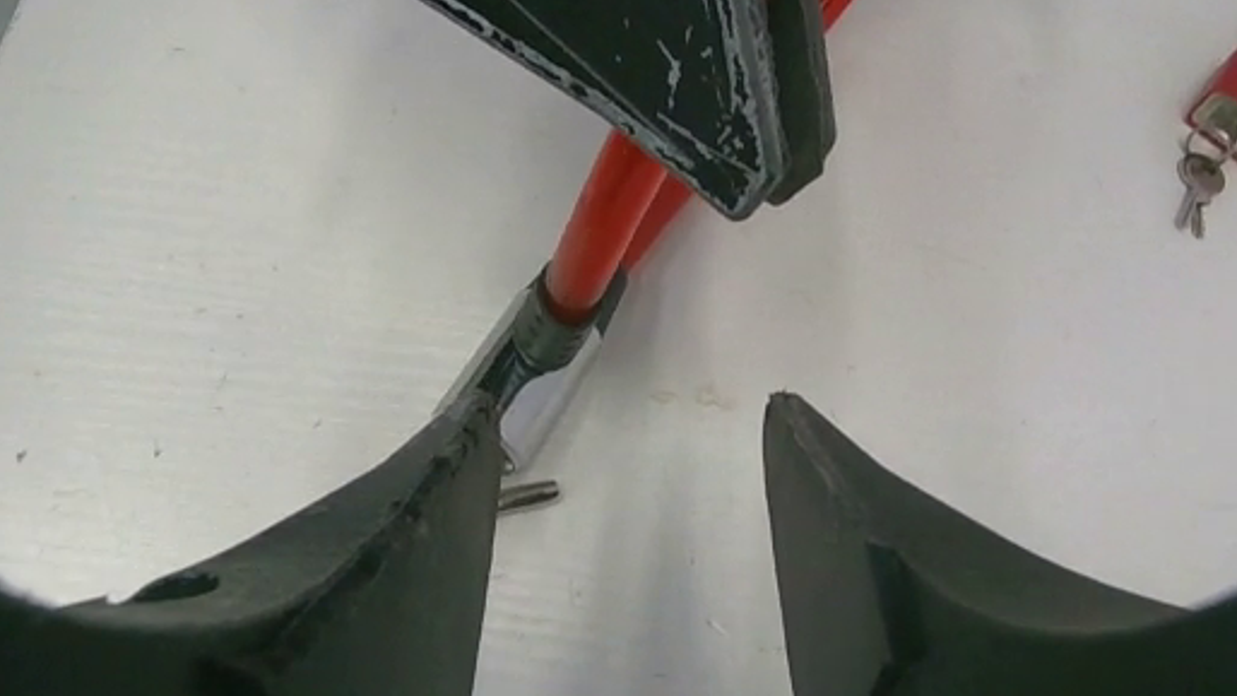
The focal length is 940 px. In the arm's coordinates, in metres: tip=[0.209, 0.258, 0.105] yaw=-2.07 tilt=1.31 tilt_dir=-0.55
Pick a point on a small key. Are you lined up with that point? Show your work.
Small key: pixel (1204, 179)
Going straight down, the gripper lands at: (568, 526)
Offset right in the picture ≈ 0.209 m
Offset up in the picture ≈ 0.122 m
Picture right, in the arm's axes = (cos(yaw), sin(yaw)) = (cos(-2.07), sin(-2.07)) = (-0.479, -0.878)
Picture up, in the arm's axes = (-sin(yaw), cos(yaw)) = (0.878, -0.479)
Move = offset right * picture right + offset up * picture up = 0.209 * (-0.479, -0.878) + 0.122 * (0.878, -0.479) = (0.007, -0.242) m
Target = tip + move = (0.209, 0.258) + (0.007, -0.242) = (0.216, 0.016) m
Distance to move = sqrt(0.007^2 + (-0.242)^2) = 0.242 m
Lined up (within 0.02 m)? 0.242 >= 0.02, so no
